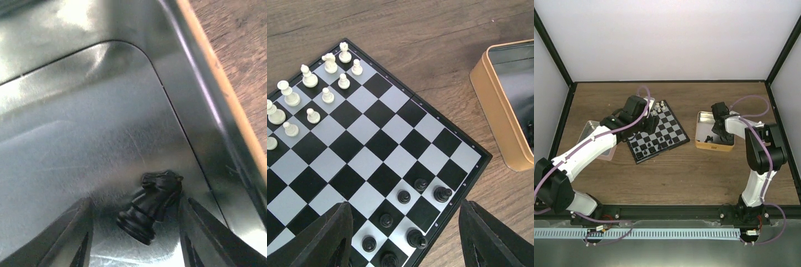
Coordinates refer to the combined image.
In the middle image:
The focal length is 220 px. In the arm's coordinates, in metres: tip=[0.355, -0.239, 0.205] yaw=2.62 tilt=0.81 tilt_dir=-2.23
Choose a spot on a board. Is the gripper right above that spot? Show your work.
Board: pixel (380, 145)
Where the gripper would land: (384, 217)
Offset right in the image ≈ -0.008 m
Offset up in the image ≈ 0.090 m
Image right, in the arm's axes = (cos(yaw), sin(yaw)) = (cos(2.62), sin(2.62)) = (-0.867, 0.498)
Image up, in the arm's axes = (-sin(yaw), cos(yaw)) = (-0.498, -0.867)
Move = offset right × image right + offset up × image up = -0.008 × (-0.867, 0.498) + 0.090 × (-0.498, -0.867) = (-0.038, -0.082) m
New position = tip + move = (0.355, -0.239) + (-0.038, -0.082) = (0.317, -0.321) m
Length of the move = √((-0.038)² + (-0.082)²) = 0.090 m
Lined up (within 0.02 m)? 0.090 ≥ 0.02, so no
